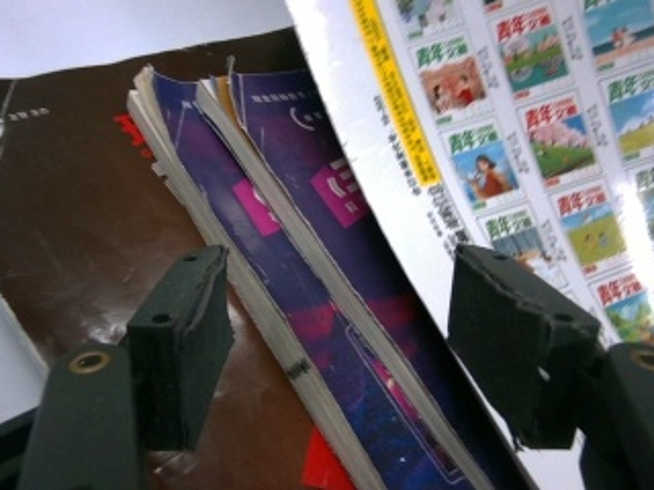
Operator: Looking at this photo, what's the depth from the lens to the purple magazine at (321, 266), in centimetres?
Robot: 16.0cm
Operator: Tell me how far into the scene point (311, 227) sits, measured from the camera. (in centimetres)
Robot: 16.2cm
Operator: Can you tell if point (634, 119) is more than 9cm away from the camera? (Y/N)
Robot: Y
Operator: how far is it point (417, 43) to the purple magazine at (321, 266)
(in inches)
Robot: 4.1in
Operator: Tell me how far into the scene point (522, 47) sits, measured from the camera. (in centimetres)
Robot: 19.1cm
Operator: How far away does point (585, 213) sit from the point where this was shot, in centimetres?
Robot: 19.1cm
